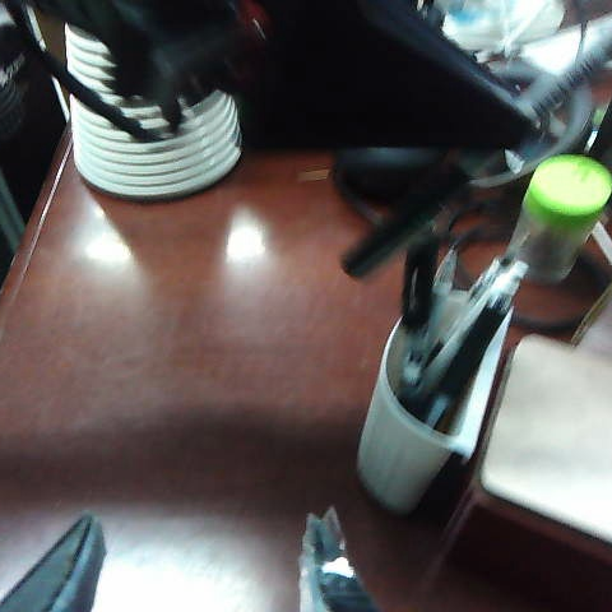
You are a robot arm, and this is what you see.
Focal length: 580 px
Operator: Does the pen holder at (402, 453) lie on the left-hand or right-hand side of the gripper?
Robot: Right.
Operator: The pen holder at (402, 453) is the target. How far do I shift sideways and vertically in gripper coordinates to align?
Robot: 3.1 inches right, 5.1 inches down.
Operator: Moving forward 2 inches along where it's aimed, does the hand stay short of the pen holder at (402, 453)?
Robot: Yes.
